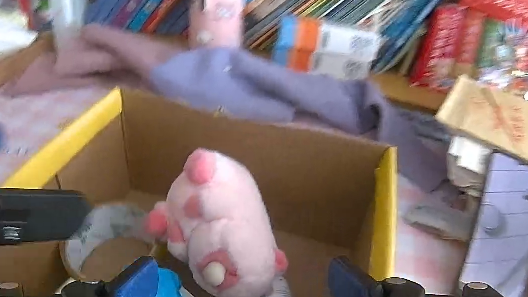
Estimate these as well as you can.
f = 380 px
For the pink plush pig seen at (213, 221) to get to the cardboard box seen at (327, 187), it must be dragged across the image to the right.
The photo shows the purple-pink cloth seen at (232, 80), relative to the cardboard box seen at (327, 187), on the left.
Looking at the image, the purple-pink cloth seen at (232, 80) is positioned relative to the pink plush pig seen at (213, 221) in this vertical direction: up.
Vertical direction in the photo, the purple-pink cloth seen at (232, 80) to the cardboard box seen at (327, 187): down.
